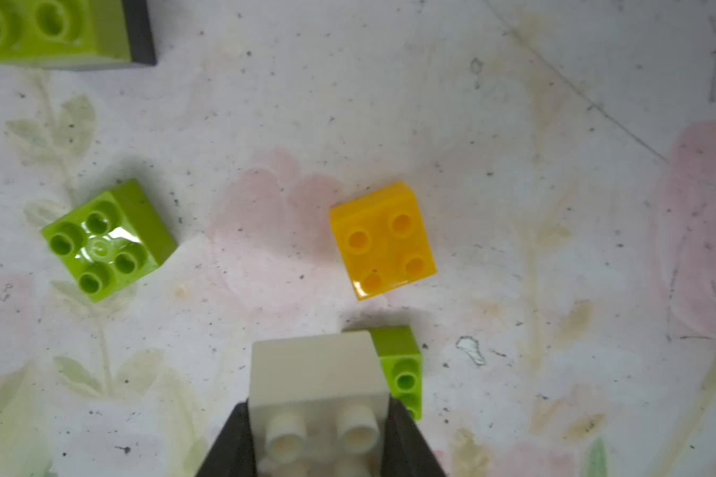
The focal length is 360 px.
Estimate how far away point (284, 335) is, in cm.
16.4
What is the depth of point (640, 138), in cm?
14.0
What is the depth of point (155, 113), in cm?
13.7
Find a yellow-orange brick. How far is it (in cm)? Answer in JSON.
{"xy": [382, 239], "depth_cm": 13.0}
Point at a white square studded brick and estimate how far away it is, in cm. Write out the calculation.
Pixel: (316, 376)
Edge pixels: (251, 427), (386, 414)
Span in the image = √((386 - 251)² + (427 - 414)²) = 136 px
True span ≈ 3.2 cm
Depth = focal length · true span / span in the image = 360 · 3.2 / 136 = 8.5 cm
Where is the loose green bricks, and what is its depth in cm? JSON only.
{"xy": [402, 373], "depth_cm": 14.2}
